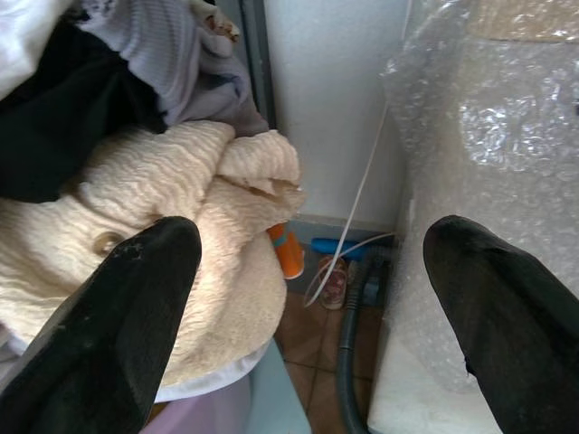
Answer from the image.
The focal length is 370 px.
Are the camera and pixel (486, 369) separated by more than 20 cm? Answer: No
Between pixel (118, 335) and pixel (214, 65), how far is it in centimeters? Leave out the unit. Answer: 17.5
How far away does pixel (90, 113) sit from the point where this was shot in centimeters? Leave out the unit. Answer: 14.5
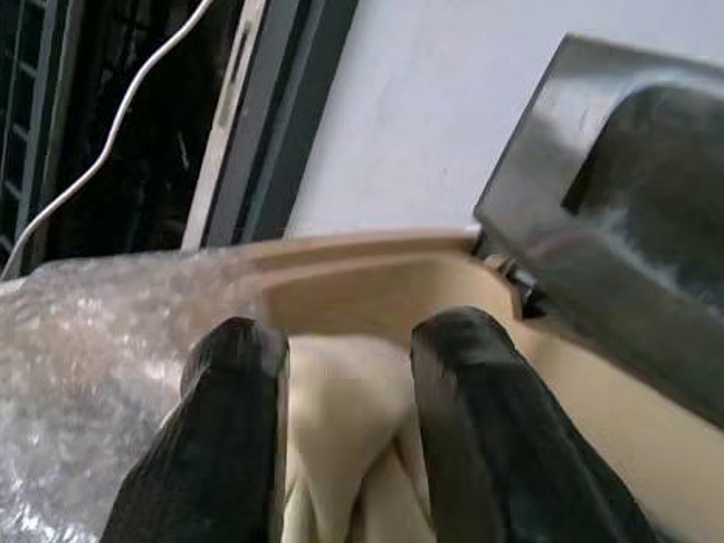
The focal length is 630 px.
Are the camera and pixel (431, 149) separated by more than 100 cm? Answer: No
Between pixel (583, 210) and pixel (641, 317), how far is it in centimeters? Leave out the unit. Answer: 6.7
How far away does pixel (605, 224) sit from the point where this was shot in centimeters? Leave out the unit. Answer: 37.1
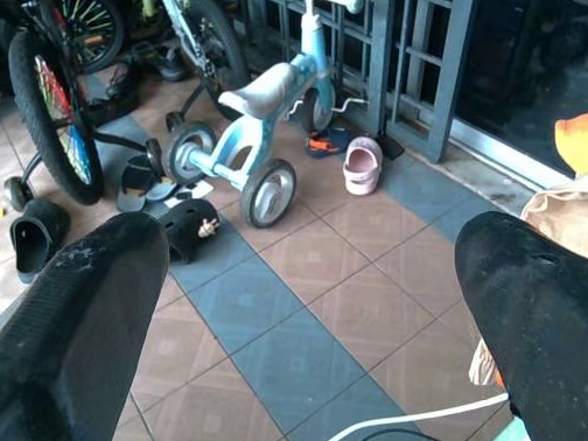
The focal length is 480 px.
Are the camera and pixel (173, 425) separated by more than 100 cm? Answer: No
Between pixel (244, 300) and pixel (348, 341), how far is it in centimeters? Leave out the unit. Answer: 23.4
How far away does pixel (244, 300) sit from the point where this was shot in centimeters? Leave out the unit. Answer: 101.0
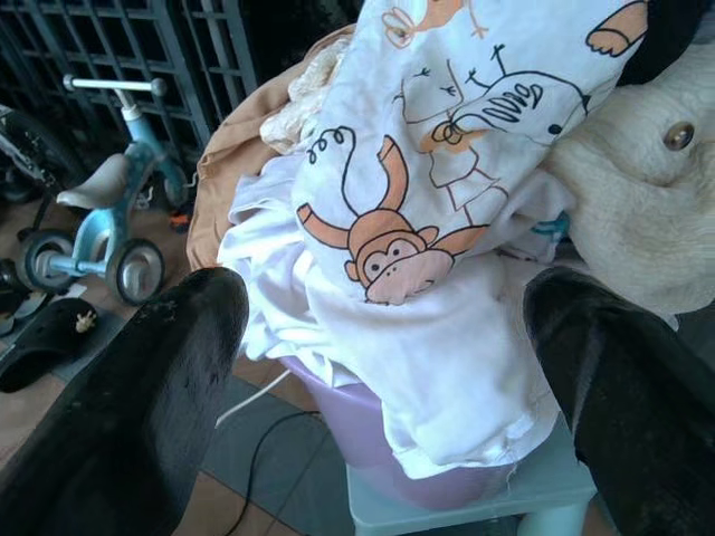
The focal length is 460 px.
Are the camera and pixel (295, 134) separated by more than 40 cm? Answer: No
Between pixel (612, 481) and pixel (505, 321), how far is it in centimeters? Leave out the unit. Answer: 12.9
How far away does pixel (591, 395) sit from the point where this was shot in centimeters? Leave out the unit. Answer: 7.8
